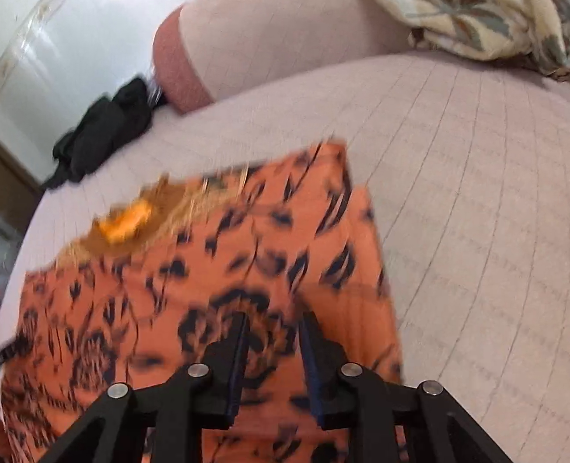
What is the depth value of the point at (x=197, y=63) in inches?
14.3

Of the point at (x=154, y=405) and the point at (x=242, y=162), is the latter farther from the camera? (Y/N)
Y

Please report the distance between the lens and the point at (x=369, y=327). In inches, please.
4.2

hey which is further back, the point at (x=118, y=150) or the point at (x=479, y=375)
point at (x=118, y=150)

How far would I have to move to get from the point at (x=154, y=405) to the point at (x=163, y=301) in a straight line in inches?
4.0

how far apart the point at (x=242, y=162) and the point at (x=118, y=150)
In inches, please.
12.3

In this picture, how far from the camera is the point at (x=163, y=301) in inches?
6.1

